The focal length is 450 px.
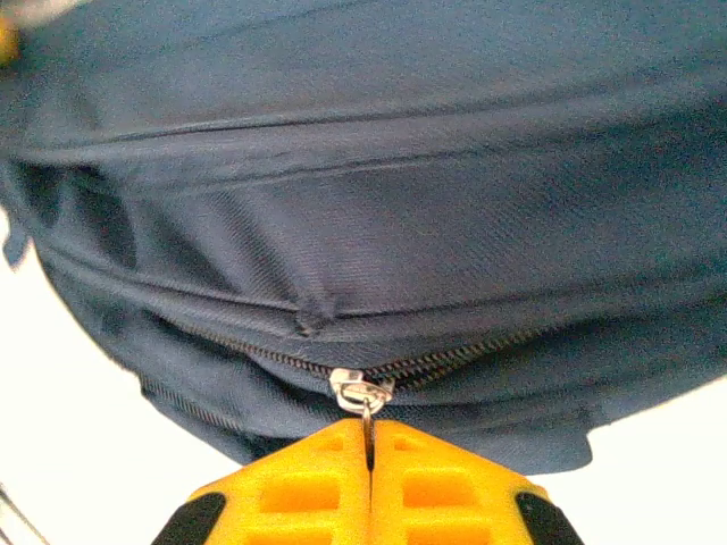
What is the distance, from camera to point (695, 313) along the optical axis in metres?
0.133

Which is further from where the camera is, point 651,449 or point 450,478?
point 651,449

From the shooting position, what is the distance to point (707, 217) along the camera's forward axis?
12.8 centimetres

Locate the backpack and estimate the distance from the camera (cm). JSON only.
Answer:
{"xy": [375, 204], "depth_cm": 16.4}

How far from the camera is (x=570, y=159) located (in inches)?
5.35

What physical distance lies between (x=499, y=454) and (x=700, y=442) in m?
0.061

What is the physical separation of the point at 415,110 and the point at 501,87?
0.029 meters

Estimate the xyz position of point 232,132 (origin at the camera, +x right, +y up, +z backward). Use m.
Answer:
(-0.054, 0.060, -0.184)

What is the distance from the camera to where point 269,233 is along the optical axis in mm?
182

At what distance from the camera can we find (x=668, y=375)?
0.455 ft

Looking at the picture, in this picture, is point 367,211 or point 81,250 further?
point 81,250

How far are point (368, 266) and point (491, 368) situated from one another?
0.183 ft

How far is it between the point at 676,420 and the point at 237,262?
168 mm

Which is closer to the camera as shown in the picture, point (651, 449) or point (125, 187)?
point (651, 449)

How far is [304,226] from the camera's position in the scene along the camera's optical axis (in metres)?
0.175

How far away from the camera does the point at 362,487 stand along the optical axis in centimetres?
6.6

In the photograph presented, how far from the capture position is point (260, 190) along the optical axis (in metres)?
0.184

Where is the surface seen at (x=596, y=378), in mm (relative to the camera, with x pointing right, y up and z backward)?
(75, -33, -143)
